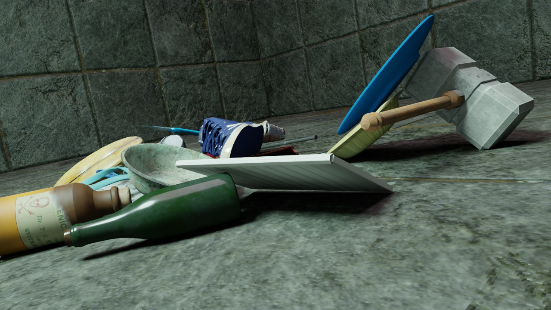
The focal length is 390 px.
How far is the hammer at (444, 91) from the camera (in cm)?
54.5
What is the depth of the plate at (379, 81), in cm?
62.2
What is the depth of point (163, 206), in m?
0.39
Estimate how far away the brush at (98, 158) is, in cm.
78.1
